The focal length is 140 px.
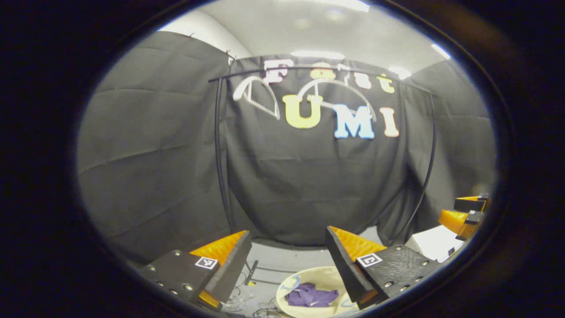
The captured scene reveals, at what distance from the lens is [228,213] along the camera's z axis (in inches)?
24.72

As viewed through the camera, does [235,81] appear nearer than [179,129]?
No

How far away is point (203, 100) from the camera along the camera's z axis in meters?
0.890

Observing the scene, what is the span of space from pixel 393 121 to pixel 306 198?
1.026m

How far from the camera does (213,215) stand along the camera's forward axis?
3.214 ft

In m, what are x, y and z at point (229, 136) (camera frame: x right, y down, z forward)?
(-0.442, -0.225, 1.098)

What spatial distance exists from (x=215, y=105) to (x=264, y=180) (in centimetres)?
75.5

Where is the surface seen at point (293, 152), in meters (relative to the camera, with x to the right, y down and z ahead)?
(0.079, -0.067, 1.028)

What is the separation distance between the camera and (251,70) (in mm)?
392

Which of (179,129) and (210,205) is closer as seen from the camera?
(179,129)

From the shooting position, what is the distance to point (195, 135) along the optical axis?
0.847m

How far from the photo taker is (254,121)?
3.481 feet

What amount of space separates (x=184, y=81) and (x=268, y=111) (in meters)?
0.734

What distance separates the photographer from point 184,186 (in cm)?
75.0

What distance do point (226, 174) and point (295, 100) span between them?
0.882 meters

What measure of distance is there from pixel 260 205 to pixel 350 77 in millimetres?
1462

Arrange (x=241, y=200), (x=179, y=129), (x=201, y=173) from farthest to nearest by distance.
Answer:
(x=241, y=200), (x=201, y=173), (x=179, y=129)

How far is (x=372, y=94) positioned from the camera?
0.884 metres

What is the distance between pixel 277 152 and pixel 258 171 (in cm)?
22.3

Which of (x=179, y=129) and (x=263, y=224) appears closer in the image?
(x=179, y=129)

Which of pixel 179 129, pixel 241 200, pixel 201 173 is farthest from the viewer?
pixel 241 200

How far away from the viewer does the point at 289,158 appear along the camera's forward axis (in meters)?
1.035

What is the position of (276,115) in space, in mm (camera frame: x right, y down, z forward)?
(-50, -398, 1034)
